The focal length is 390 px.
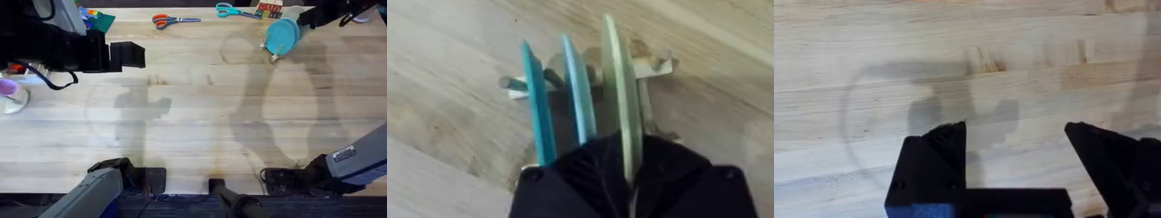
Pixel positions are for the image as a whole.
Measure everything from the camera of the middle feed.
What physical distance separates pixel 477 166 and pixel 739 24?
23.9cm

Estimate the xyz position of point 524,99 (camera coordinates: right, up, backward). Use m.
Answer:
(-0.044, 0.008, -0.320)

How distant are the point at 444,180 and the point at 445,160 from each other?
0.64 inches

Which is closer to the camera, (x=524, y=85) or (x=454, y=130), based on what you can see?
(x=524, y=85)

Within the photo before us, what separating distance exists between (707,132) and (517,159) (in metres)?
0.15

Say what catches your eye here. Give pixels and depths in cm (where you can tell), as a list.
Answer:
- pale plank worktop (408, 55): 32.7 cm
- small wooden peg rack (649, 67): 29.7 cm
- cream-yellow plate (618, 88)

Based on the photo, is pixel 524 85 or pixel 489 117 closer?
pixel 524 85

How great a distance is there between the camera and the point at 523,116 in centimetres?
32.0

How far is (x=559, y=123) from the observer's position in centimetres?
29.7

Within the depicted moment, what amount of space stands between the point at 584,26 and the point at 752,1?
0.14 meters

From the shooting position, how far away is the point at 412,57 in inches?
12.86

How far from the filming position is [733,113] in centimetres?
30.8

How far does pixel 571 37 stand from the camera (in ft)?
1.04

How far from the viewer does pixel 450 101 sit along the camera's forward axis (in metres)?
0.32

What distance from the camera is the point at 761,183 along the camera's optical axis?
306 mm

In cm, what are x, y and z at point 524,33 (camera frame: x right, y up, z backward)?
(-4.4, 6.0, -32.1)

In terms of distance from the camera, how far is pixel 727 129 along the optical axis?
1.012 ft

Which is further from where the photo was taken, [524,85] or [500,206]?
[500,206]
